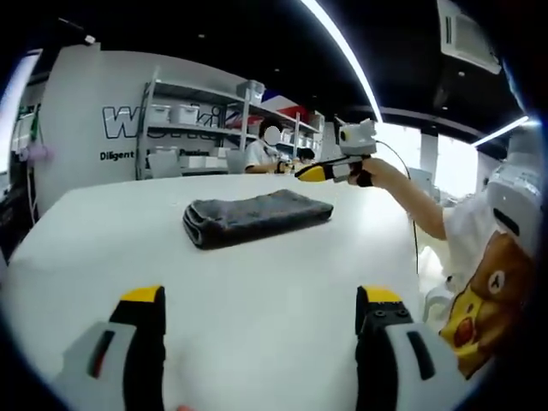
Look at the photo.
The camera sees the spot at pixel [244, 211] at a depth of 40 centimeters.
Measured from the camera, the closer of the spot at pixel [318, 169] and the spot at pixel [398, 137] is the spot at pixel [318, 169].
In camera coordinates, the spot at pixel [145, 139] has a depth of 156 centimeters.
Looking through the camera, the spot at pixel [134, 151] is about 192 centimeters away.
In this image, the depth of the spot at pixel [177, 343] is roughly 10 centimeters.
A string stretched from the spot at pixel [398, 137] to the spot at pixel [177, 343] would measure 685 centimeters.
